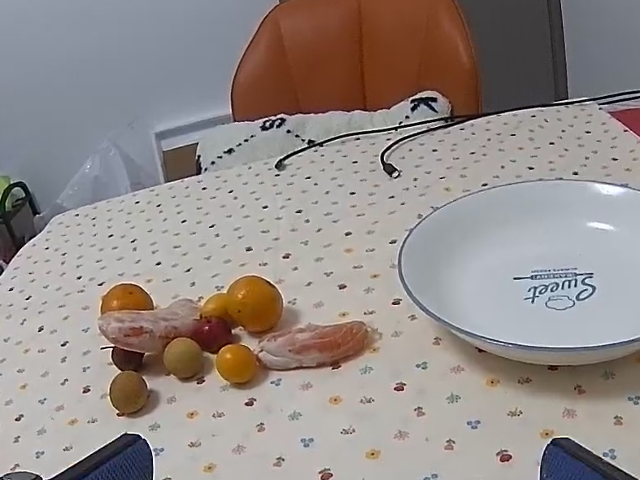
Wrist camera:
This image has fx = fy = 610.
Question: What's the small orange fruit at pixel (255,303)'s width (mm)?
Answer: 40 mm

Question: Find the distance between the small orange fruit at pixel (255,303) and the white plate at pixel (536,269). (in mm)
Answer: 192 mm

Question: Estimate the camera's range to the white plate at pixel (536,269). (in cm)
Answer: 40.5 cm

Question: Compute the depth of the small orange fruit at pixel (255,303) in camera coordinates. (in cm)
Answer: 39.7 cm

